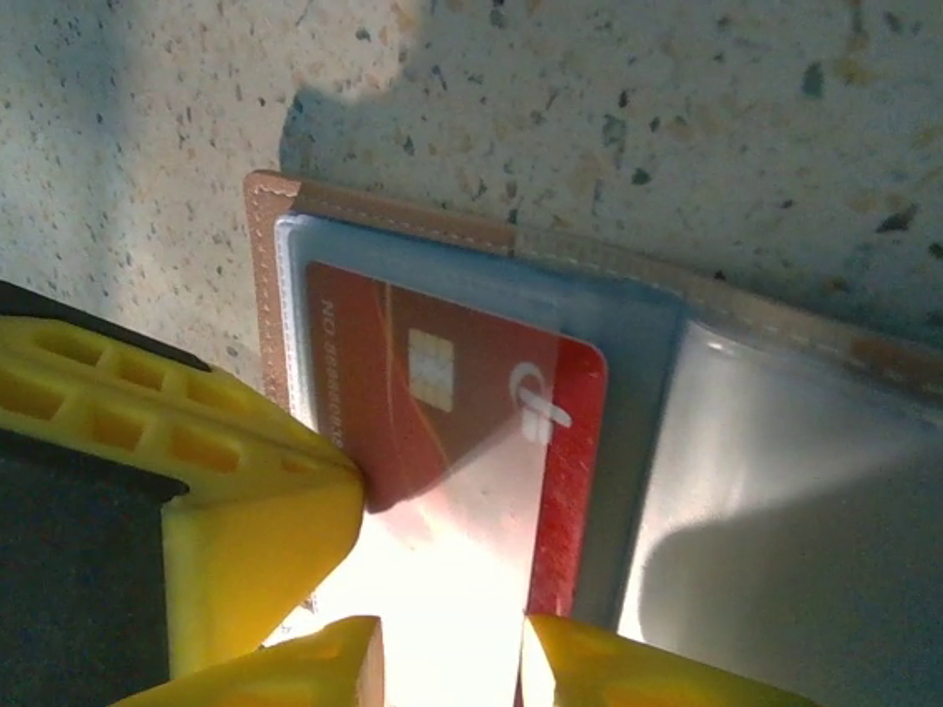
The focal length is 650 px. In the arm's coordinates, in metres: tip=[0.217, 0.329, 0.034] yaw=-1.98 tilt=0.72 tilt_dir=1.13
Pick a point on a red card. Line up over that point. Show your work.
Red card: pixel (458, 401)
Where the gripper would land: (503, 602)
Offset right in the picture ≈ -0.009 m
Offset up in the picture ≈ 0.031 m
Picture right, in the arm's axes = (cos(yaw), sin(yaw)) = (cos(-1.98), sin(-1.98)) = (-0.398, -0.917)
Picture up, in the arm's axes = (-sin(yaw), cos(yaw)) = (0.917, -0.398)
Move = offset right × picture right + offset up × picture up = -0.009 × (-0.398, -0.917) + 0.031 × (0.917, -0.398) = (0.032, -0.004) m
Goal = tip + move = (0.217, 0.329) + (0.032, -0.004) = (0.249, 0.325) m
Distance to move = √(0.032² + (-0.004)²) = 0.032 m
Lined up to begin with (within 0.02 m)? 0.032 ≥ 0.02, so no
